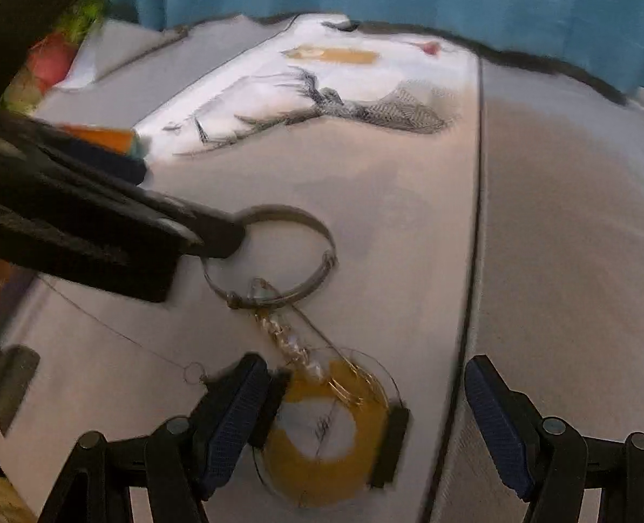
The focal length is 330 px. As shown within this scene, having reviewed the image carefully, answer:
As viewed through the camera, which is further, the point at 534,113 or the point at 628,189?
the point at 534,113

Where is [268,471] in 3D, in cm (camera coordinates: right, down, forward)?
(-2.2, 7.5, 10.2)

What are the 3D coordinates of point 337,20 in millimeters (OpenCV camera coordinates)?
(13, -433, 483)

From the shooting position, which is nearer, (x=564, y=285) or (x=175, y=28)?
(x=564, y=285)

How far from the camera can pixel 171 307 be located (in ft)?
0.49

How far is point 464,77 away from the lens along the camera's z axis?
31.6 centimetres

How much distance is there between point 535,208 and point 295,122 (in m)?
0.19

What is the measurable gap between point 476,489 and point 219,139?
273mm

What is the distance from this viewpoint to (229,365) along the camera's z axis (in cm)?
13.0

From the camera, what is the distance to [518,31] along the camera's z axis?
0.30 meters

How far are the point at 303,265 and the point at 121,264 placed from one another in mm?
92

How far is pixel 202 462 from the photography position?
64 millimetres

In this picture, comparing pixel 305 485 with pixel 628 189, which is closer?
pixel 305 485

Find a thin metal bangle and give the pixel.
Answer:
[303,217]

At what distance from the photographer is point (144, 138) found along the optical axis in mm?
268

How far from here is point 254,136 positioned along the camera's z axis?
241mm

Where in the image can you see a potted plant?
(56,49)

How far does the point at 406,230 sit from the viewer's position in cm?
16.8

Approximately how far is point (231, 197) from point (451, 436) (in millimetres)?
172

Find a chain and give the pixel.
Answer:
(298, 345)
